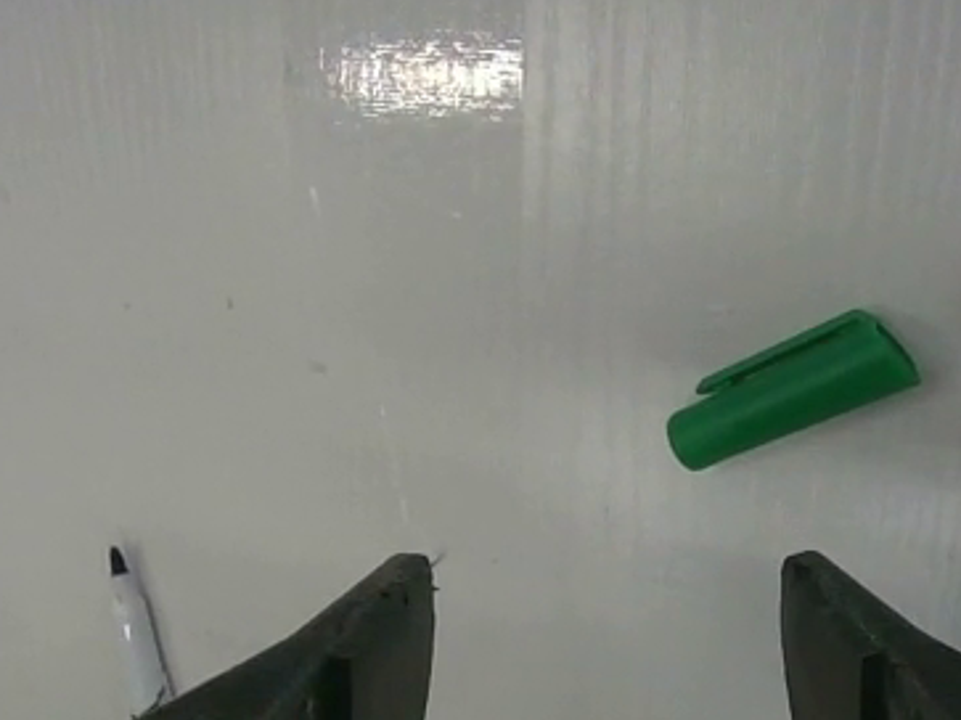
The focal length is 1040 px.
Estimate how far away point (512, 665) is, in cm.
21.9
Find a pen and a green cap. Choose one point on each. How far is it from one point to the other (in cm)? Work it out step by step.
Pen: at (146, 668), depth ≈ 25.4 cm
Green cap: at (845, 363), depth ≈ 16.3 cm
Gap in the image plane ≈ 16.5 cm
Depth gap = 25.4 − 16.3 = 9.1 cm
Straight-line distance = √(gap in the image plane² + depth gap²) = √(16.5² + 9.1²) = 18.8 cm
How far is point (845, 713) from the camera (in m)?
0.109
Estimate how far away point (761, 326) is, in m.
0.173
